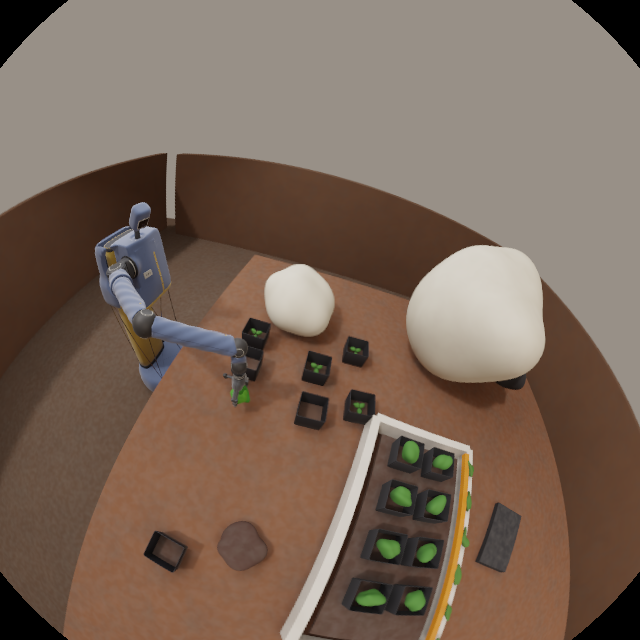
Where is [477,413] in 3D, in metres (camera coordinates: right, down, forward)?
(1.284, 0.762, 1.614)

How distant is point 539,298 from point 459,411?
102.5cm

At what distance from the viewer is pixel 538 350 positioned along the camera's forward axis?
3.034 feet

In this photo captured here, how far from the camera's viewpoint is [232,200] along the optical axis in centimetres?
359.9

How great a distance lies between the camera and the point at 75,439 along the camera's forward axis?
1.21 metres

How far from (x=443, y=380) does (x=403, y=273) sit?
2595mm

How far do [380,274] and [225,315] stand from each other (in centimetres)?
302.0

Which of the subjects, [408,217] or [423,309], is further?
[408,217]

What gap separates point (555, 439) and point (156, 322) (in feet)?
13.20

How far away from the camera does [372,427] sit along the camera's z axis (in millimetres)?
1239

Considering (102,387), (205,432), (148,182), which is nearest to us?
(205,432)

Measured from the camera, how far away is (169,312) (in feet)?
8.65

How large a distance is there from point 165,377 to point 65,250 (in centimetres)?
287.9

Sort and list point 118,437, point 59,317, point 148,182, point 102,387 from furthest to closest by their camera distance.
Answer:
point 148,182 > point 59,317 > point 102,387 > point 118,437

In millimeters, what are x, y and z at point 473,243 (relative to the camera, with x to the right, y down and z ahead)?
(2565, -1278, 3410)

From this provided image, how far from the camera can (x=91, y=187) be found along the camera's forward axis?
1976mm

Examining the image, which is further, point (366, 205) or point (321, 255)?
point (321, 255)

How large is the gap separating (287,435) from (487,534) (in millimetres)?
1460

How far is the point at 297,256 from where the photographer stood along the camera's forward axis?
413.2cm

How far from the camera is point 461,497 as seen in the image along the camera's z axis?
3.099 ft

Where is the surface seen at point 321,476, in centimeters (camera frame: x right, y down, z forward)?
(0.8, 80.9, 109.1)

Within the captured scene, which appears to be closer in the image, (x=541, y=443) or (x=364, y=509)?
(x=364, y=509)

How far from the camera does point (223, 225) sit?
391.2 centimetres
